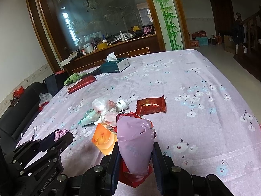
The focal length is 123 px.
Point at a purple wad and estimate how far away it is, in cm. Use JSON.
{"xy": [60, 132], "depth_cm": 17.9}
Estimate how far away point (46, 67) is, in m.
1.467
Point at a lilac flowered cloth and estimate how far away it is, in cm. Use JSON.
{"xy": [208, 87], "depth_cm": 31.6}
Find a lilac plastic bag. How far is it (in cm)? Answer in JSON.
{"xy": [134, 136], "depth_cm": 10.6}
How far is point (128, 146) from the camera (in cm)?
10.3
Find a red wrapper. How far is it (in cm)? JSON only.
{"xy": [132, 177], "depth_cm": 10.9}
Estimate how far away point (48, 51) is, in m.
1.252
